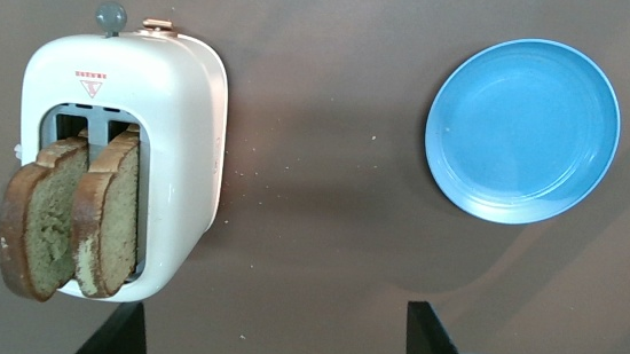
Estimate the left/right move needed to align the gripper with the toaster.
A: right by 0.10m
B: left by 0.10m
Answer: B: left by 0.10m
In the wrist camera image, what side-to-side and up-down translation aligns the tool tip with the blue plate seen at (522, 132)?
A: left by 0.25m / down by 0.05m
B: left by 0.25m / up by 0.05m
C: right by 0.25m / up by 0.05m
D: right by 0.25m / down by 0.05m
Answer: C: right by 0.25m / up by 0.05m
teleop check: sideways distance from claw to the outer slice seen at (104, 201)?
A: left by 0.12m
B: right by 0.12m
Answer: A: left by 0.12m
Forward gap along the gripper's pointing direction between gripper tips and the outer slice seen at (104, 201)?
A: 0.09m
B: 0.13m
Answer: B: 0.13m
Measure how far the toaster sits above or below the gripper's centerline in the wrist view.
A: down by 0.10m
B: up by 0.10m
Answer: B: up by 0.10m
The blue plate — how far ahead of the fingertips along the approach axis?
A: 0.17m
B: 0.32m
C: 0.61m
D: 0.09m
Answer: B: 0.32m
